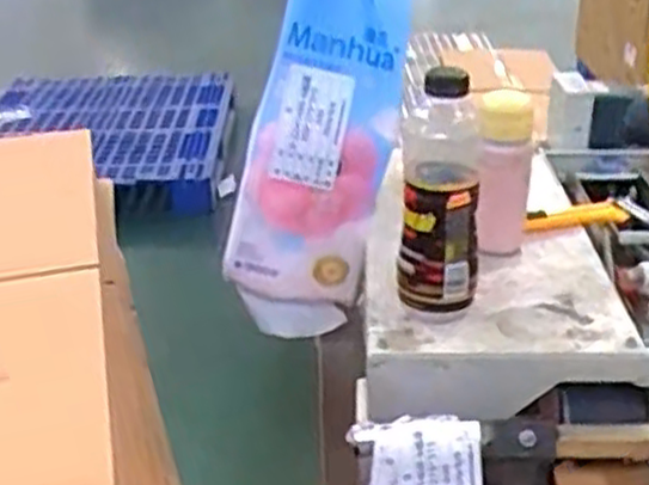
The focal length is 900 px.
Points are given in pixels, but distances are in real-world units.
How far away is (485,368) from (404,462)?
120 millimetres

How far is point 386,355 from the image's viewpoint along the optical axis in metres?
0.848

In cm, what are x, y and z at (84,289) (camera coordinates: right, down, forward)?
(-18.8, 3.7, 70.8)

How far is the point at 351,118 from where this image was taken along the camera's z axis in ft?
3.389

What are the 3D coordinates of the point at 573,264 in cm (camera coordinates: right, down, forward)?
(27.8, 2.5, 99.6)

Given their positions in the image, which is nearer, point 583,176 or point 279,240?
point 279,240

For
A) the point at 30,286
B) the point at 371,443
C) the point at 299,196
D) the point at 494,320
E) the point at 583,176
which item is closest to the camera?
the point at 30,286

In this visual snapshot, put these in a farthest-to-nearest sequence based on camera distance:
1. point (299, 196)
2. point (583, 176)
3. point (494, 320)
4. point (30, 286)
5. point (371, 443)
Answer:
point (583, 176)
point (299, 196)
point (494, 320)
point (371, 443)
point (30, 286)

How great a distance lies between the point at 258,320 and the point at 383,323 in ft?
0.857

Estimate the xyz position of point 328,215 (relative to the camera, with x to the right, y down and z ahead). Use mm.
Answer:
(4, -31, 1047)

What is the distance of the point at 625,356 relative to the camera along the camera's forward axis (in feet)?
2.757

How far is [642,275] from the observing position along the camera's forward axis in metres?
0.997

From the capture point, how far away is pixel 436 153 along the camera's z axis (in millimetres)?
843

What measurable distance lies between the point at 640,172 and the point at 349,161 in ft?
1.589

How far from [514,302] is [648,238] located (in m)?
0.245

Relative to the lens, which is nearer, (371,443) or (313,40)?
(371,443)

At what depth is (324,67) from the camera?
1027mm

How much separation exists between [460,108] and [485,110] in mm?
72

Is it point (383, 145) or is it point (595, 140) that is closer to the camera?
point (383, 145)

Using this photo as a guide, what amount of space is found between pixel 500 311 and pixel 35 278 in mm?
457

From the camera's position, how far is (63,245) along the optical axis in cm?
73.0

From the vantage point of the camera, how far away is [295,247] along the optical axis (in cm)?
104.7

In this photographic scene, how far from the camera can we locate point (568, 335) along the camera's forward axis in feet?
2.817
